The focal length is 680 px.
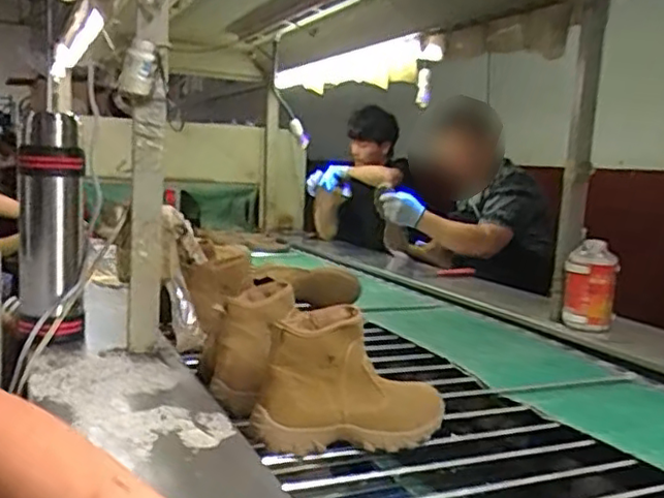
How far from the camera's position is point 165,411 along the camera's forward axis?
0.92 m

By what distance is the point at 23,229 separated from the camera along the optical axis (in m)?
1.28

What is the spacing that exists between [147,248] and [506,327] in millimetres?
903

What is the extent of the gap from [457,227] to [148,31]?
1.58 m

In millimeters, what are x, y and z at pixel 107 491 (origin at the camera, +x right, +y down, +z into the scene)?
(-117, 126, 350)

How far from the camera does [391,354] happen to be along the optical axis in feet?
4.82

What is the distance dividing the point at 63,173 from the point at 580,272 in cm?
109.4

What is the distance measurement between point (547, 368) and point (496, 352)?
18.8cm

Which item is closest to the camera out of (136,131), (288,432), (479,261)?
(288,432)

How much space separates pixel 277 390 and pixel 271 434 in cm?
6.0

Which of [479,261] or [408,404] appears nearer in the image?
[408,404]

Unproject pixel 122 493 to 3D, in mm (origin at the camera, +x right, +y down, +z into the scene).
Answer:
(-109, 127, 350)

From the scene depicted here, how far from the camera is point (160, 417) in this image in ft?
2.99

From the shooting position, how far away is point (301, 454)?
903mm

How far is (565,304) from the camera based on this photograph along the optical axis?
4.979 ft

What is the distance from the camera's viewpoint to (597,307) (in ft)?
4.88

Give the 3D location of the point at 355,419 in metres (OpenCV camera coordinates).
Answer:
(0.032, 0.235, 0.935)

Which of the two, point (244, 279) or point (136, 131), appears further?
point (244, 279)

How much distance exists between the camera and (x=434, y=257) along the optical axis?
8.754ft

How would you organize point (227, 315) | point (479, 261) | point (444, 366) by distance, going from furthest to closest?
point (479, 261) > point (444, 366) > point (227, 315)

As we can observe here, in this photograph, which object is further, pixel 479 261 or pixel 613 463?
pixel 479 261

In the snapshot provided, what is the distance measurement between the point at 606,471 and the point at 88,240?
992 millimetres

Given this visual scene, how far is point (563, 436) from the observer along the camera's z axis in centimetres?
101.9
